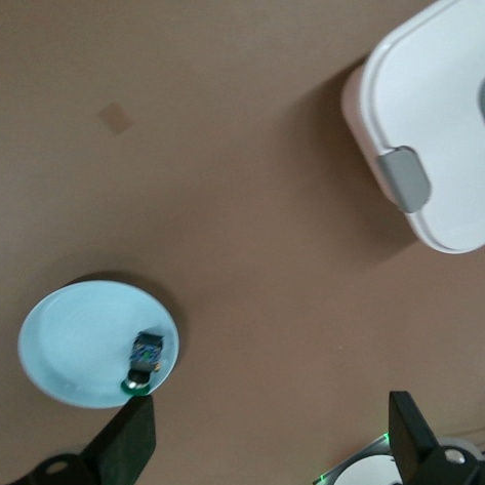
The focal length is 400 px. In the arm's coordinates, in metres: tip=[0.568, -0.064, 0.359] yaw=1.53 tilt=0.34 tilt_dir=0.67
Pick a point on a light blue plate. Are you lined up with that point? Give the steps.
Light blue plate: pixel (76, 337)
Going straight down, the gripper lands at: (223, 204)
Gap right in the picture ≈ -0.203 m
Gap up in the picture ≈ -0.161 m
Picture right, in the arm's axes = (cos(yaw), sin(yaw)) = (cos(1.53), sin(1.53)) = (0.041, 0.999)
Picture up, in the arm's axes = (-sin(yaw), cos(yaw)) = (-0.999, 0.041)
Move = gap right × picture right + gap up × picture up = -0.203 × (0.041, 0.999) + (-0.161) × (-0.999, 0.041) = (0.153, -0.209) m
New position = tip + move = (0.568, -0.064) + (0.153, -0.209) = (0.721, -0.273) m
Distance to move = √(0.153² + (-0.209)²) = 0.259 m
Lined up (within 0.02 m)? 0.259 ≥ 0.02, so no
